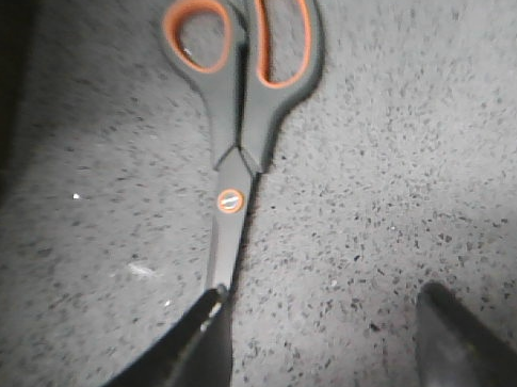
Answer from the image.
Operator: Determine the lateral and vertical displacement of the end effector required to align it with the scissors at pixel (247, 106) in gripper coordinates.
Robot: left: 3.3 centimetres, then up: 2.0 centimetres
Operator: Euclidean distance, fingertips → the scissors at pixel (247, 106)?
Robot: 13.8 centimetres
